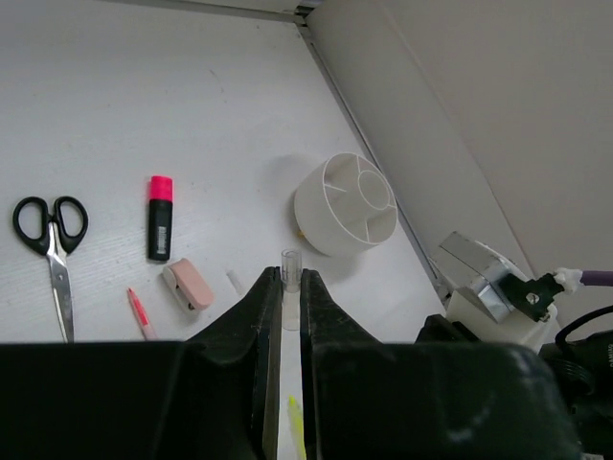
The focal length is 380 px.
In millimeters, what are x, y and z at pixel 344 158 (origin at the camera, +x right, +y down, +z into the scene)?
(54, -119, 579)

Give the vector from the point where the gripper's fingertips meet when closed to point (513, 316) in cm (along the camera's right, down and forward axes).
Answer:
(11.7, 2.8, 5.3)

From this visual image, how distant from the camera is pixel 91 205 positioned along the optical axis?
1.364ft

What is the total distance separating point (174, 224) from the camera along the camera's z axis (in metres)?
0.467

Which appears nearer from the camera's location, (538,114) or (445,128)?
(538,114)

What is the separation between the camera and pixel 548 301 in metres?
0.181

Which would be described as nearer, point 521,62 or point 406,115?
point 521,62

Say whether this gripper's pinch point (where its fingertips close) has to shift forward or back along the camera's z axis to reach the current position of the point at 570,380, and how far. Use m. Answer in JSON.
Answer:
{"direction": "forward", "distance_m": 0.075}

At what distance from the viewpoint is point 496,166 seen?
2.242 feet

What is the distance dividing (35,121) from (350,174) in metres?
0.395

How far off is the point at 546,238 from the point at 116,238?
0.684 m

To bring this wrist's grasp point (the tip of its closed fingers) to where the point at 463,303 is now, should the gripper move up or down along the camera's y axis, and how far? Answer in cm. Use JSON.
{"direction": "down", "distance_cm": 2.5}

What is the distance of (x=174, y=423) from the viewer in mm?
37

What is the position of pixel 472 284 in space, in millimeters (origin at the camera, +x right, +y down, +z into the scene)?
(83, 25, 190)

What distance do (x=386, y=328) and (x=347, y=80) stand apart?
1.771ft

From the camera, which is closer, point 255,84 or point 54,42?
point 54,42

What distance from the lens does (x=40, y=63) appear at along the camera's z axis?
43.5 centimetres

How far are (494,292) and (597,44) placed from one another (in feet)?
1.889

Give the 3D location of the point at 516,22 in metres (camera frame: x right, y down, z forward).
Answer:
(0.337, -0.345, 0.601)

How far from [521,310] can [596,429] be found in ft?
0.365

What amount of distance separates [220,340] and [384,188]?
51.1 cm

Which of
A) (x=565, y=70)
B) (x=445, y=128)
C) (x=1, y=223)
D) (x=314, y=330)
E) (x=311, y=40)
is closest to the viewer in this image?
(x=314, y=330)

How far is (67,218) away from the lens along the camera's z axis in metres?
0.395

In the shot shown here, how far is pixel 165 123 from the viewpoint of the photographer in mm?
509

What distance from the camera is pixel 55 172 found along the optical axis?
40.4 centimetres

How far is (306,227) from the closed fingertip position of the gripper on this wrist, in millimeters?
406

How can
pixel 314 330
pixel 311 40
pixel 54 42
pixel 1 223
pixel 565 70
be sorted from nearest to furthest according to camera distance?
pixel 314 330
pixel 1 223
pixel 54 42
pixel 565 70
pixel 311 40
